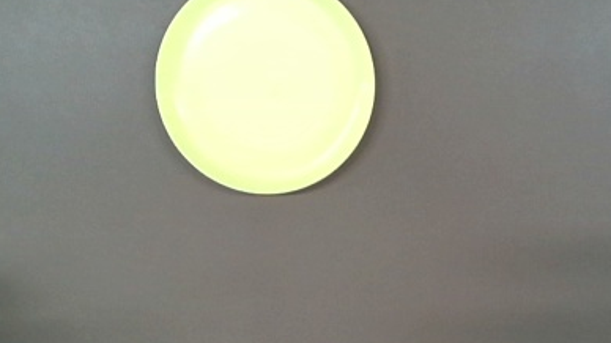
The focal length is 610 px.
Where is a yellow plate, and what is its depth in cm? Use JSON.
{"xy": [263, 60], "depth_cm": 51.7}
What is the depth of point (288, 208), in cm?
54.6
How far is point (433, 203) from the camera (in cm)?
54.4
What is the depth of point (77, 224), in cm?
55.0
